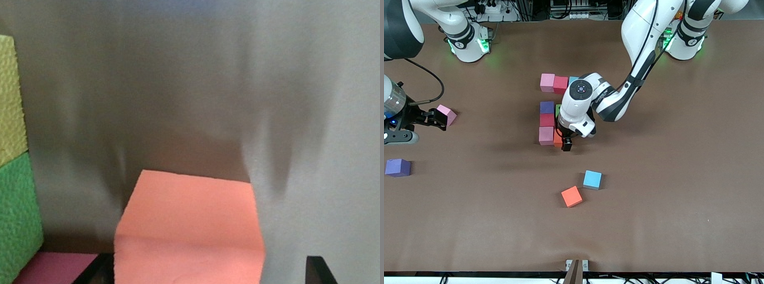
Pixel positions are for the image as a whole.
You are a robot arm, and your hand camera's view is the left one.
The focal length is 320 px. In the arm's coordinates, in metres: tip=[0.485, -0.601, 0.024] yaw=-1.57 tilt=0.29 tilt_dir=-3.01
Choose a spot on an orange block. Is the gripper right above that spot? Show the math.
Orange block: pixel (189, 259)
Where the gripper would land: (212, 272)
Offset right in the picture: about -0.007 m
Offset up in the picture: about 0.032 m
Picture right, in the arm's axes = (cos(yaw), sin(yaw)) = (cos(-1.57), sin(-1.57)) = (0.001, -1.000)
Picture up, in the arm's axes = (-sin(yaw), cos(yaw)) = (1.000, 0.001)
Move = offset right * picture right + offset up * picture up = -0.007 * (0.001, -1.000) + 0.032 * (1.000, 0.001) = (0.032, 0.007) m
Goal = tip + move = (0.485, -0.601) + (0.032, 0.007) = (0.517, -0.594) m
Distance to move = sqrt(0.032^2 + 0.007^2) = 0.033 m
Lined up (within 0.02 m)? 0.033 >= 0.02, so no
